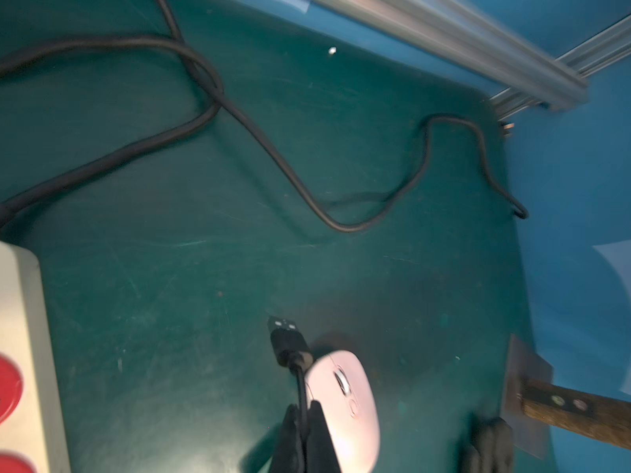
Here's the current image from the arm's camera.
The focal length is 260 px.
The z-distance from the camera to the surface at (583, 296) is 432 mm.
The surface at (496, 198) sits 446 mm from the camera.
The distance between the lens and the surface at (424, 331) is 312 mm.
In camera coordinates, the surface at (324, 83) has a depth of 287 mm.
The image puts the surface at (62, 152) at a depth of 161 mm.
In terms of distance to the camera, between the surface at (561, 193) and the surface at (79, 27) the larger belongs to the surface at (561, 193).
